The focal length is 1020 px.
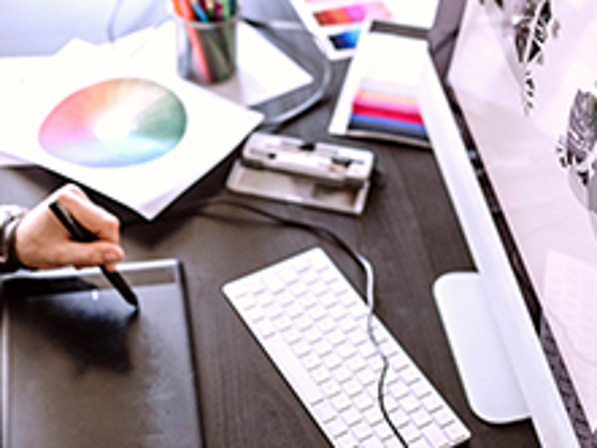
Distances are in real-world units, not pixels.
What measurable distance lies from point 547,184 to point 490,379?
246mm

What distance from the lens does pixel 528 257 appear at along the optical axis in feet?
2.97

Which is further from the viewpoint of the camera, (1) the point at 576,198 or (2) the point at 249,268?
(2) the point at 249,268

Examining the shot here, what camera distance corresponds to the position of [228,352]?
104cm

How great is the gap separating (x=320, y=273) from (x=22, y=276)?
1.07 ft

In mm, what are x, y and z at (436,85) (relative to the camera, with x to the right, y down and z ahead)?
(155, -157, 1151)

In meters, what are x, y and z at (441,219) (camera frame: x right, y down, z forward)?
(0.16, -0.01, 1.18)

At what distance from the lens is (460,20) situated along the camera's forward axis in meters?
1.08

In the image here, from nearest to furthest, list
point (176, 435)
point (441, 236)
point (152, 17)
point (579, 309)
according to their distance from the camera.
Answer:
point (579, 309) → point (176, 435) → point (441, 236) → point (152, 17)

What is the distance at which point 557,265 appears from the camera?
0.85 metres

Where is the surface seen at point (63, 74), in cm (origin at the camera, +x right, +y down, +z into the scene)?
(-31, -20, 132)

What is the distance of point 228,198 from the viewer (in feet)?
3.93

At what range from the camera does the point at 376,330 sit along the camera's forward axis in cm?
106

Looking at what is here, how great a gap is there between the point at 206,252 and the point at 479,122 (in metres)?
0.33

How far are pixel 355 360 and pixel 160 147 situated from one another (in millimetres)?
386

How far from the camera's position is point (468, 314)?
1083 millimetres

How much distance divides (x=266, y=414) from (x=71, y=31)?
692 mm

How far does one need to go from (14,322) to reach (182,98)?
0.39m

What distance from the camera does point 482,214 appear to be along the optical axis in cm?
100

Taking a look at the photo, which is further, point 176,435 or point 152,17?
point 152,17

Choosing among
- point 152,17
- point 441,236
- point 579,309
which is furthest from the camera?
point 152,17

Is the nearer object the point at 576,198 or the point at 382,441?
the point at 576,198

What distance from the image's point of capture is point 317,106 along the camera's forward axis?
133 cm
